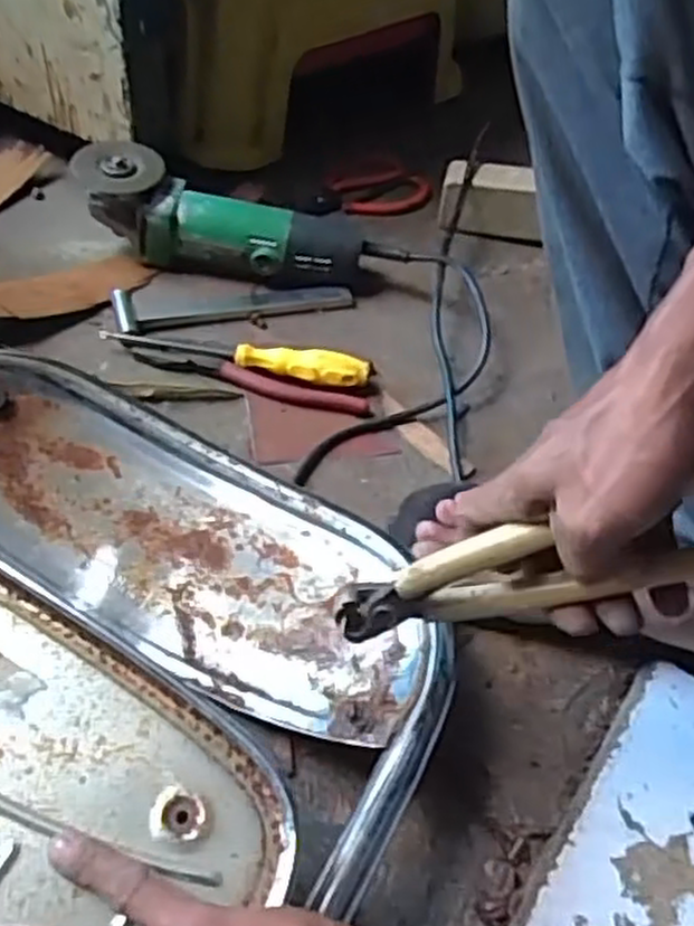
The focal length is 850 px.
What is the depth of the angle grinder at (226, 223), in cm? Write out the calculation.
Edges: (70, 173), (358, 276)
Real size across the line of sight ≈ 27.8 cm
Size in the image = √((358 - 70)² + (276 - 173)²) = 306 px
Depth = focal length × real size / size in the image = 850 × 27.8 / 306 = 77.2 cm
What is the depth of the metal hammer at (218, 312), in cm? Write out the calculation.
Edges: (112, 311), (354, 306)
Real size across the line of sight ≈ 21.2 cm
Size in the image = √((354 - 112)² + (311 - 306)²) = 242 px
Depth = focal length × real size / size in the image = 850 × 21.2 / 242 = 74.5 cm
